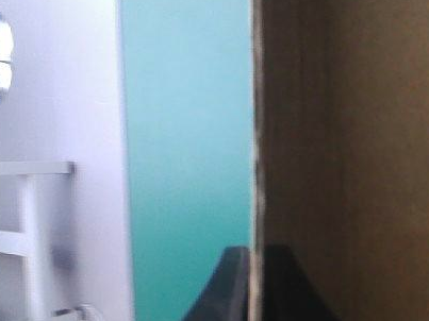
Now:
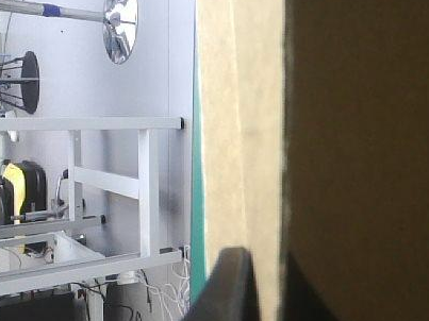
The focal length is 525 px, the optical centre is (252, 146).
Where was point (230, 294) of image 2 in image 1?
on the gripper
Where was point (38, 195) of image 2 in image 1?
out of view
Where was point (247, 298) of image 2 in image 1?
on the gripper
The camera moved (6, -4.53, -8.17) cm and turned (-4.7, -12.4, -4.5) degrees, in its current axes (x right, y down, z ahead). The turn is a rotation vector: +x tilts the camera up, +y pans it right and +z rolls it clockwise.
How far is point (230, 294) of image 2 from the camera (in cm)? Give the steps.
Match in image 1: it moves with the camera, so can't triangulate
Depth by eye ≈ 9.3 cm
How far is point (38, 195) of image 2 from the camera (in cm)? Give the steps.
Match in image 1: out of view, so can't triangulate
Depth by eye ≈ 421.9 cm
